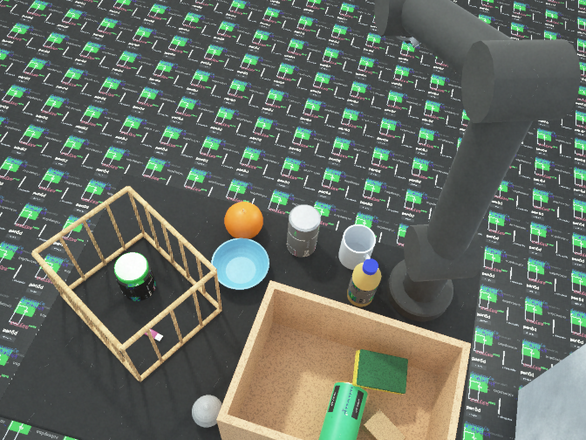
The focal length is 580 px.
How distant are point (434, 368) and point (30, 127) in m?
1.868

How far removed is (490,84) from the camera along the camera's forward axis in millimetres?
717

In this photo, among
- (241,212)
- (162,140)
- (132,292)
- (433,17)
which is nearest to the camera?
(433,17)

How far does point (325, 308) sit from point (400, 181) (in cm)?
130.6

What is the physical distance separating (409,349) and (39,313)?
4.365 feet

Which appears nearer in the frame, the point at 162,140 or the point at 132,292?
the point at 132,292

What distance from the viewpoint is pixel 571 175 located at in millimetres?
2339

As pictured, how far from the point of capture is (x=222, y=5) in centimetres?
274.5

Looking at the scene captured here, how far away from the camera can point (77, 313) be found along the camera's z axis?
118.8 centimetres

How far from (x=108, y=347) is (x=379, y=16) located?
81.7 centimetres

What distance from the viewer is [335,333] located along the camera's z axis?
3.758ft

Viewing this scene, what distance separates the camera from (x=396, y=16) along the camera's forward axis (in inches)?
39.64

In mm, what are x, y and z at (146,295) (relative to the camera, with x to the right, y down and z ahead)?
(-299, 154, 1201)

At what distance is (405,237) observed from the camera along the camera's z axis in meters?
1.125

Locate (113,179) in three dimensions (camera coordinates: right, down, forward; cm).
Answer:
(-66.9, -15.2, 220.8)

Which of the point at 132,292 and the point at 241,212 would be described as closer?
the point at 132,292

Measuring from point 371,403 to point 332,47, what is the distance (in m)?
1.903

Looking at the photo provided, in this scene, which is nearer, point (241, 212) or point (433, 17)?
point (433, 17)

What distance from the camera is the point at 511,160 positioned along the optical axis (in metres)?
0.846

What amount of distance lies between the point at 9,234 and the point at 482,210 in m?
1.722

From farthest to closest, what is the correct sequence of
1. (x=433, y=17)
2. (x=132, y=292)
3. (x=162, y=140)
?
(x=162, y=140) > (x=132, y=292) > (x=433, y=17)

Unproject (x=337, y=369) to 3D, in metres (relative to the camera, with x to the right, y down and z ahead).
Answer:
(0.089, 0.300, 1.157)

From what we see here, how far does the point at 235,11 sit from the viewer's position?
8.953 feet
